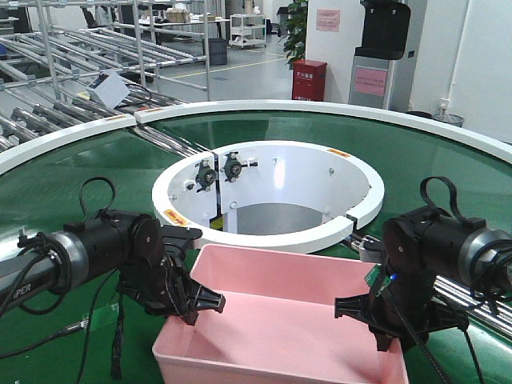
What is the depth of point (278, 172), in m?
1.39
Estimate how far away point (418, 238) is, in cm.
38.6
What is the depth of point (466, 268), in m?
0.33
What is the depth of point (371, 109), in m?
1.73
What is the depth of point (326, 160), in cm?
128.8
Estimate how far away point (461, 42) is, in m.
3.28
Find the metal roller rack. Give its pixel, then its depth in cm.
(50, 50), 209.2 cm
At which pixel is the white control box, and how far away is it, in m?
(106, 86), 1.990 m
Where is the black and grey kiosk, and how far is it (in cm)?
(377, 75), 332.0 cm
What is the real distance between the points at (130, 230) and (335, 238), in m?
0.54
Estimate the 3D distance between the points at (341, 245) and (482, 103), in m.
2.97
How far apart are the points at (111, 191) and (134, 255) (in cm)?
74.7
